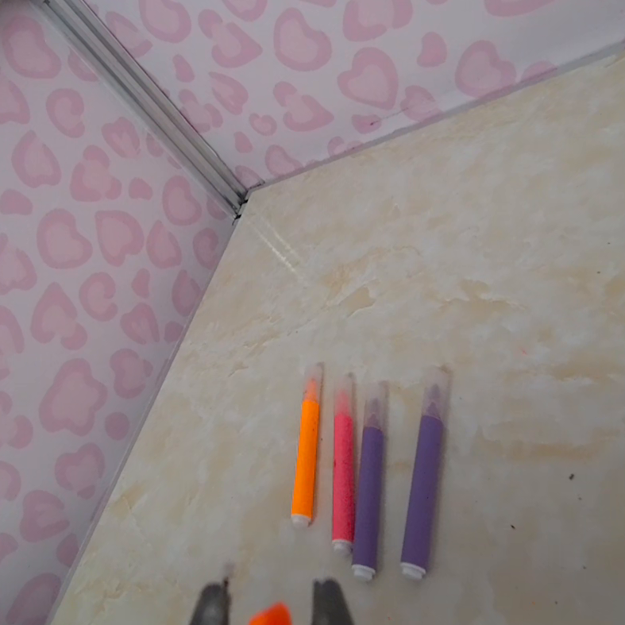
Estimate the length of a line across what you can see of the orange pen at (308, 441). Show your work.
True size ≈ 13.6 cm
Opposite edges: (301, 523), (316, 364)
Apparent size = √((316 − 301)² + (523 − 364)²) = 160 px
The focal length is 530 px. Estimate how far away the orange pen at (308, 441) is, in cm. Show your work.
Distance from the camera = focal length × true size ÷ apparent size = 530 × 13.6 ÷ 160 = 45.0 cm
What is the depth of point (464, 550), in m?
0.318
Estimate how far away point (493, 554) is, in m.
0.306
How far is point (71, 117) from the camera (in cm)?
69.4
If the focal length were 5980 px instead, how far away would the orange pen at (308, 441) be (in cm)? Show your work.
Distance from the camera = focal length × true size ÷ apparent size = 5980 × 13.6 ÷ 160 = 508.3 cm
